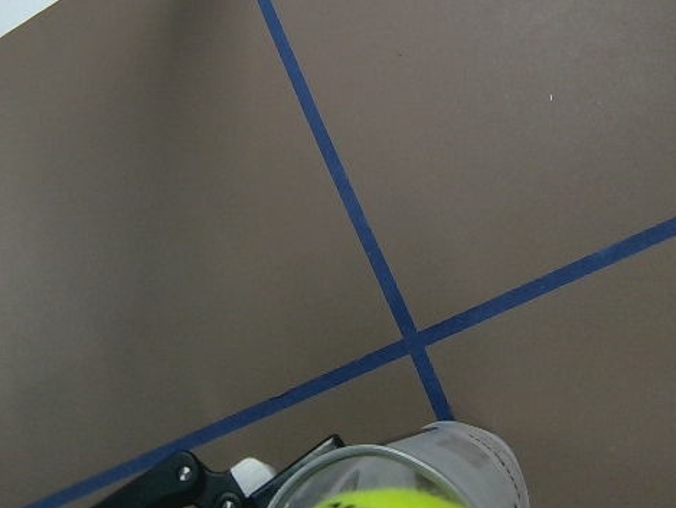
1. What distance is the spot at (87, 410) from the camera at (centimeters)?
48.8 cm
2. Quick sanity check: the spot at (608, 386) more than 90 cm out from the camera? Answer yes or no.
No
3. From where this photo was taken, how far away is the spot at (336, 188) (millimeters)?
457 mm
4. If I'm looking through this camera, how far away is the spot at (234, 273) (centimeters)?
47.0 cm
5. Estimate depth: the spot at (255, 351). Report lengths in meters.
0.455 m
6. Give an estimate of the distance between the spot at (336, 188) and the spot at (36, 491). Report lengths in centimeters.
30.9 cm
